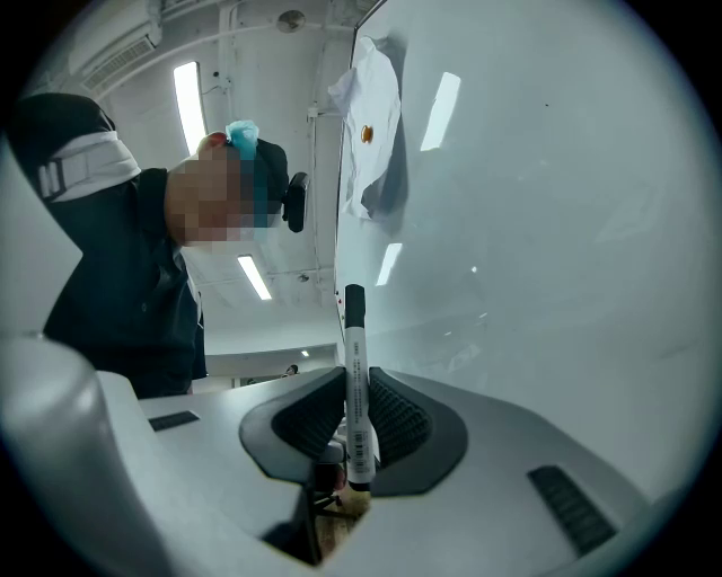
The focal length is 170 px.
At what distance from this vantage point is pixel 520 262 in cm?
6.6

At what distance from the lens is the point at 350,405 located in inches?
3.82

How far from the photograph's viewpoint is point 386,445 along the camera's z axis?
0.08m

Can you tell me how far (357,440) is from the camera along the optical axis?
0.287 ft

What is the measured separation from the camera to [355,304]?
4.85 inches

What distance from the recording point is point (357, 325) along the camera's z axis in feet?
0.39

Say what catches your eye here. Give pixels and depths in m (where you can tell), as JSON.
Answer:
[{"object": "whiteboard", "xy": [543, 224]}, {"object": "marker", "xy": [357, 383], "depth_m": 0.101}, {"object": "white cloth", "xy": [369, 118]}]
